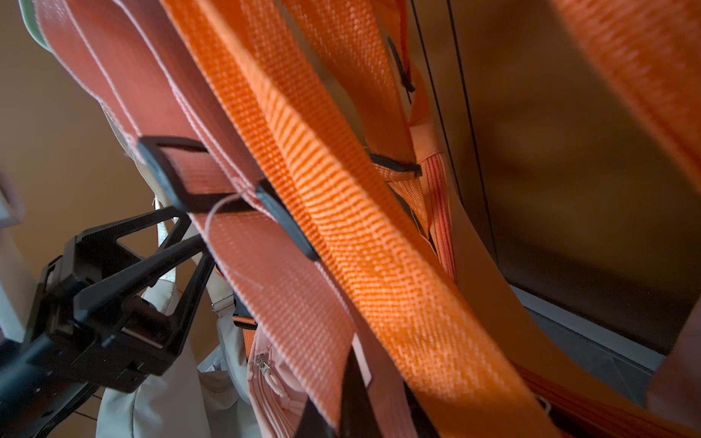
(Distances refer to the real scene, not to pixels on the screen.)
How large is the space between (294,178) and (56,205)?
22.80 inches

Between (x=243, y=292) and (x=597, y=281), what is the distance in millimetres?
381

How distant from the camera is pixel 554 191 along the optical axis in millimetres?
261

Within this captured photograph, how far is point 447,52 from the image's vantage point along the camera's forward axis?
24.6cm

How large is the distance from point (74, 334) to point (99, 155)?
0.423 m

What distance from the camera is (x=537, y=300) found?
37.8cm

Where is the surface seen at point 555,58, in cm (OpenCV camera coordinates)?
(15.1, -11.0, 19.3)

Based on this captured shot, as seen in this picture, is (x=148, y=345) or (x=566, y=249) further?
(x=566, y=249)

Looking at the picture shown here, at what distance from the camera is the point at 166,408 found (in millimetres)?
293

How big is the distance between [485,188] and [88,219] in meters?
0.632

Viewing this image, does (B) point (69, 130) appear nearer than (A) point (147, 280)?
No

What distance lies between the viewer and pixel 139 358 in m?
0.149

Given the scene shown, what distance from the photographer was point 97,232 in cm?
18.7

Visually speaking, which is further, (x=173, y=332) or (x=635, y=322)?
(x=635, y=322)

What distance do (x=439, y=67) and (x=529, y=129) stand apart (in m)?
0.102

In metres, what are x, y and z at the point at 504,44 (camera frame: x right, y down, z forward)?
(0.124, -0.132, 0.210)

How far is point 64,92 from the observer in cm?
36.8

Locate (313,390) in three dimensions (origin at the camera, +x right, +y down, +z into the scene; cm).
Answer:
(-0.9, 3.9, 6.4)

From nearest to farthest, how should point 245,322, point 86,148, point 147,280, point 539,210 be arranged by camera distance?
point 147,280 → point 539,210 → point 245,322 → point 86,148

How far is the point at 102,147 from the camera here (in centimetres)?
40.9

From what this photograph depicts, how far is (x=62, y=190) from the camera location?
39.4 centimetres

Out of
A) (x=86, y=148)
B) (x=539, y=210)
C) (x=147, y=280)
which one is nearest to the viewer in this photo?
(x=147, y=280)

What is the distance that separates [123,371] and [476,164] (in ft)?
1.175
